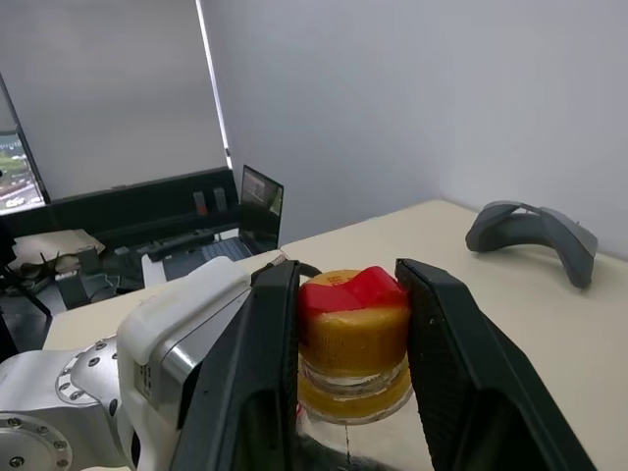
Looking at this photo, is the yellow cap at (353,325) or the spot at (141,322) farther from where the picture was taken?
spot at (141,322)
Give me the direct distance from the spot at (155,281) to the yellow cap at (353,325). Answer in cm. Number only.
91.4
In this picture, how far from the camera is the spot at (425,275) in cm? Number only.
8.1
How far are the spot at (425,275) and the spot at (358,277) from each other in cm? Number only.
2.0
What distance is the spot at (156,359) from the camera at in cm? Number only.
10.7
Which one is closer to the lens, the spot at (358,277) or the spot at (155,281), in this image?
spot at (358,277)
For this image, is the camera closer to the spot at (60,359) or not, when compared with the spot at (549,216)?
Yes.
